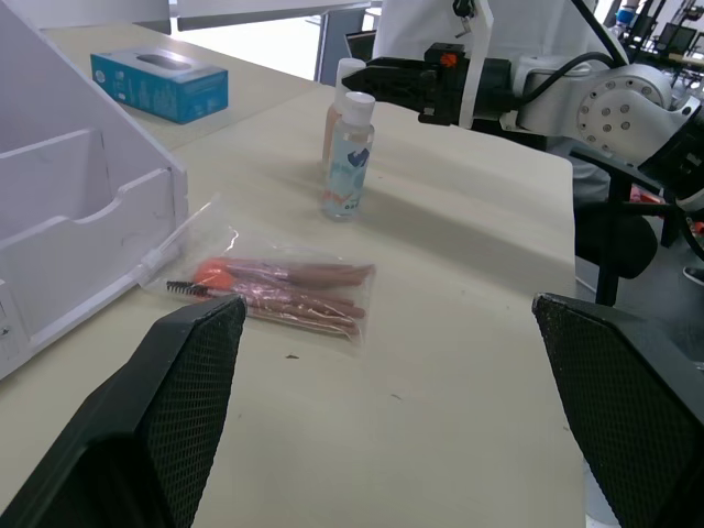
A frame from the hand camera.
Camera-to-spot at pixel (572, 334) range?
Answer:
~8.6 centimetres.
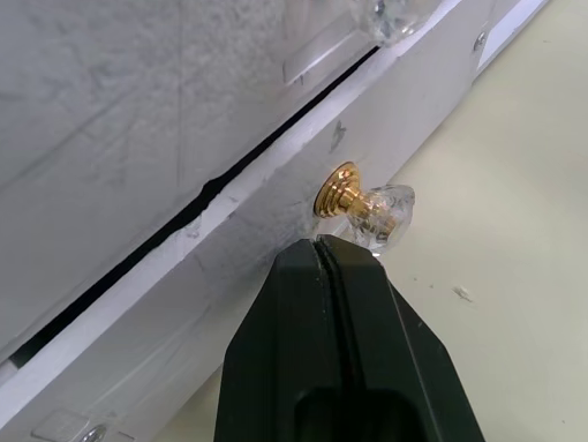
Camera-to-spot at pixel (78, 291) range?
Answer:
~6.1 centimetres.
